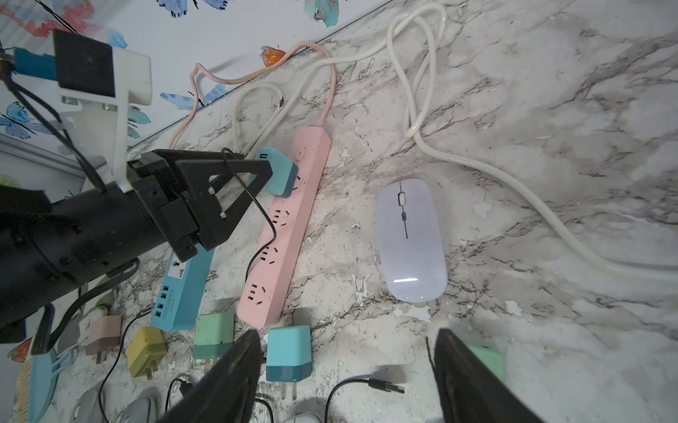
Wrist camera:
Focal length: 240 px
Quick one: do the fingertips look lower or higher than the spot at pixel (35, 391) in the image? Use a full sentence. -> The fingertips are higher in the image.
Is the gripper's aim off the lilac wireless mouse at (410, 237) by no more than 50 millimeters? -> no
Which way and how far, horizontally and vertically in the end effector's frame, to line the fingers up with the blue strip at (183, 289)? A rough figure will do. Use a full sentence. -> To center the blue strip at (183, 289) on the tool axis, the gripper moves 209 millimeters to the left and 138 millimeters down.
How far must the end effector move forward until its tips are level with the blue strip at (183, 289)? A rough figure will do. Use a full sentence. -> Only counting the approach direction, the blue strip at (183, 289) is forward of the fingertip plane by 171 millimeters.
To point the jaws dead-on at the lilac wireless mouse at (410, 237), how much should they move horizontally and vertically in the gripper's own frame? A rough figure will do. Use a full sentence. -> The alignment correction needed for the lilac wireless mouse at (410, 237) in the gripper frame is 62 millimeters to the right and 30 millimeters down.
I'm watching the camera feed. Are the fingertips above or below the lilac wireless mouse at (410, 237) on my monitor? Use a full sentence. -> The fingertips appear below the lilac wireless mouse at (410, 237) in the photo.
